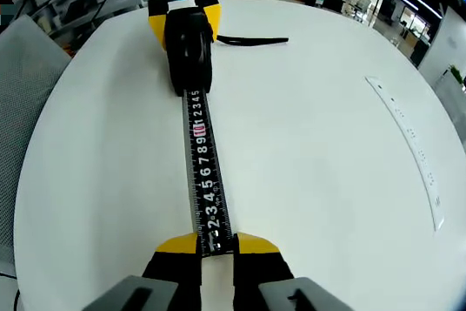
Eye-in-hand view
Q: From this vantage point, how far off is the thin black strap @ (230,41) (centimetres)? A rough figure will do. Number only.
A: 25
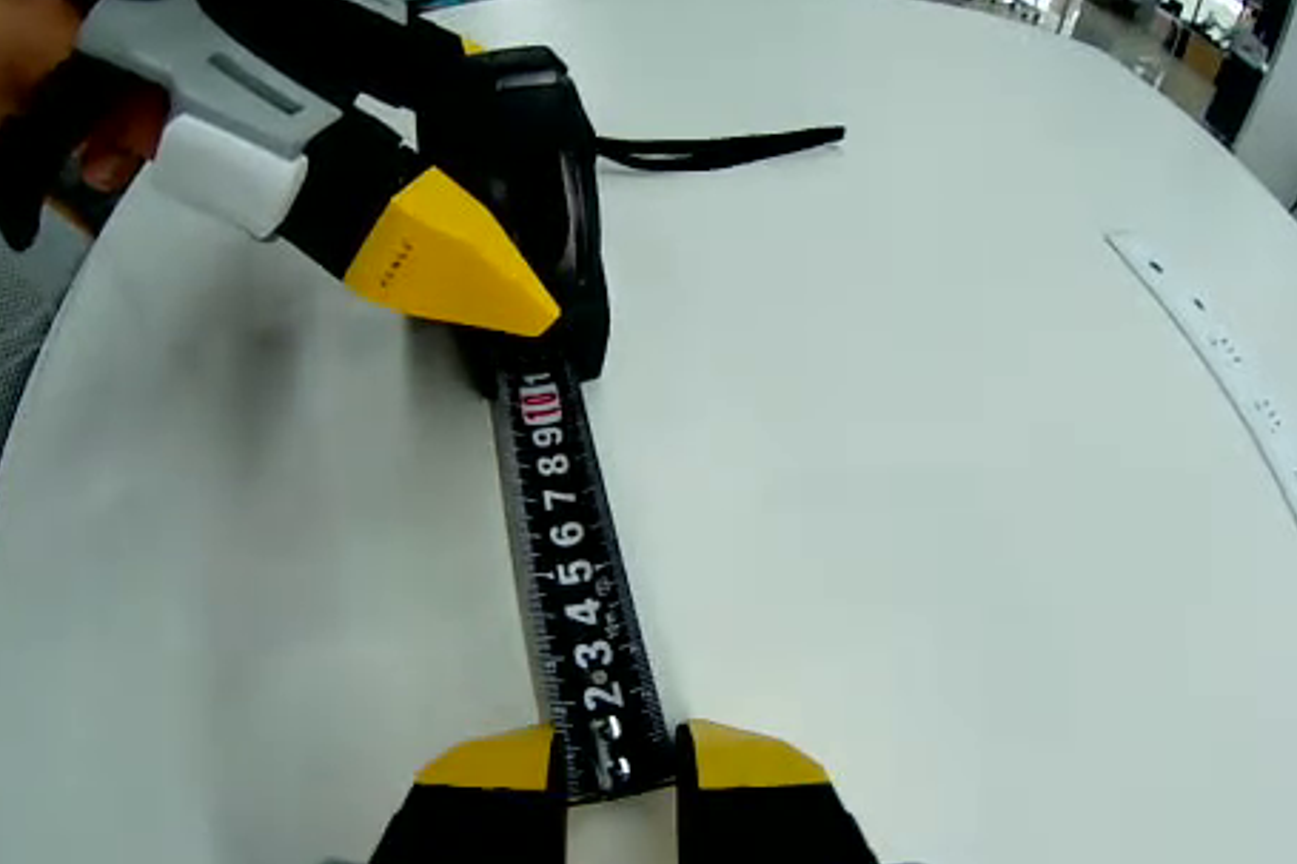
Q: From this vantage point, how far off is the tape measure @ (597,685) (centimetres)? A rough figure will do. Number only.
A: 12
